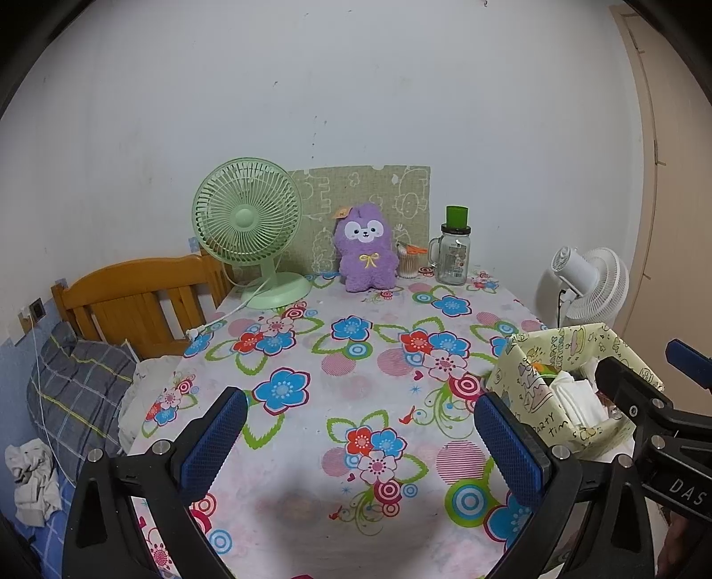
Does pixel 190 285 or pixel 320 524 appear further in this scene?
pixel 190 285

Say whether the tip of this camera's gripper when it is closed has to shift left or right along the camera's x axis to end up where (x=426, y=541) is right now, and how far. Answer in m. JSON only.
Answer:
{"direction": "right", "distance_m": 0.062}

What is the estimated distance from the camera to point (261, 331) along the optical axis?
1.671 ft

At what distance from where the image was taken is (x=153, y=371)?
53.8cm

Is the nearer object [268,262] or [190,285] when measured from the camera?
[268,262]

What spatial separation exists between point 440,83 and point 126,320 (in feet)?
4.079

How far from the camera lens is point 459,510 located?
0.203m

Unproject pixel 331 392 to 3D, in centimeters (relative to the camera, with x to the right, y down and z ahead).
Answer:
(-3.8, 11.2, 36.5)

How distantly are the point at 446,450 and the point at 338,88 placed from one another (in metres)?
0.772

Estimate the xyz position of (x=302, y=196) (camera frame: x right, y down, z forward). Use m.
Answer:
(-0.146, -0.298, 0.656)

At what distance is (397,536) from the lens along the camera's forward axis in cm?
18.8

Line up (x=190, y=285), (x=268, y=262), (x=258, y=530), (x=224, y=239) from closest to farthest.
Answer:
(x=258, y=530)
(x=224, y=239)
(x=268, y=262)
(x=190, y=285)

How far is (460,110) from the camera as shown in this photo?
1.824ft

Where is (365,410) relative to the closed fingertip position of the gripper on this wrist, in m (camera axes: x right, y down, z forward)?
(0.008, 0.091, 0.204)

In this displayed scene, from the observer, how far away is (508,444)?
7.6cm

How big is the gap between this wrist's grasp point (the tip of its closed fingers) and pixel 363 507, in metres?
0.181

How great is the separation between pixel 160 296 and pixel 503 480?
3.198 ft

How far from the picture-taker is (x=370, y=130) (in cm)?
58.3

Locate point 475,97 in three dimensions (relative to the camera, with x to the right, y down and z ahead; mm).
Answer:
(323, -592, 533)

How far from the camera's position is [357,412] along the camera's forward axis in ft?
1.090

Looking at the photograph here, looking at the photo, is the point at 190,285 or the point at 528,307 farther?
the point at 528,307

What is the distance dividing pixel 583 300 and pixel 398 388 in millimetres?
722

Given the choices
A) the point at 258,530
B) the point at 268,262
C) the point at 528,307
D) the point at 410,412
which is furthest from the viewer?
the point at 528,307

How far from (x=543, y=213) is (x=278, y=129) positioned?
831 millimetres

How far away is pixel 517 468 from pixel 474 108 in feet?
2.695

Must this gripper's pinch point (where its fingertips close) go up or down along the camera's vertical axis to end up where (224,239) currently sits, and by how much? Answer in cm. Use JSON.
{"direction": "up", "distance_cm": 17.1}

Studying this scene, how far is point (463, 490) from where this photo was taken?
224 millimetres
